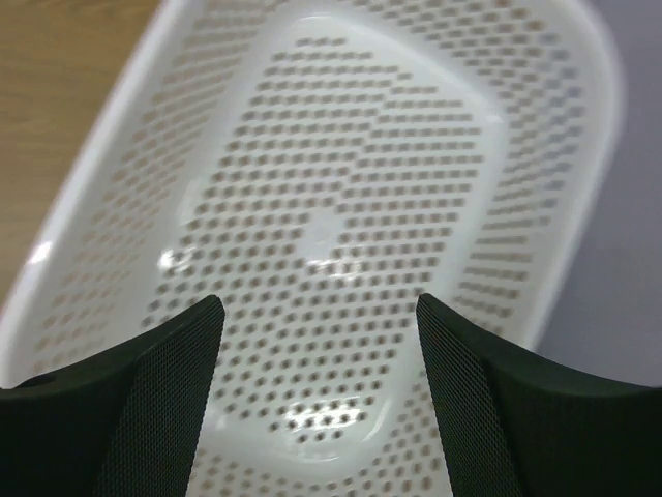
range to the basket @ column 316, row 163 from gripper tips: 6.5 in
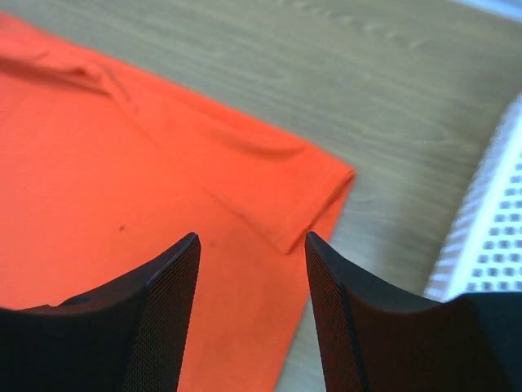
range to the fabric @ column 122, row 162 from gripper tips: 7.3 in
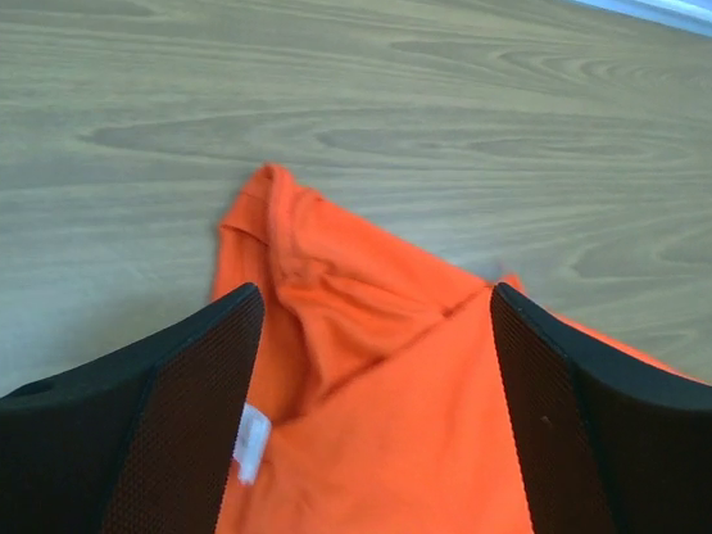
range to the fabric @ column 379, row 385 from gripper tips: 5.9 in
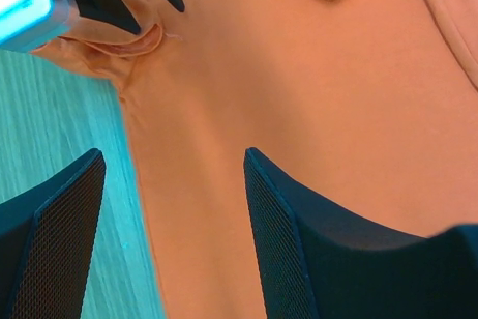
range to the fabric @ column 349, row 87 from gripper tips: 7.8 in
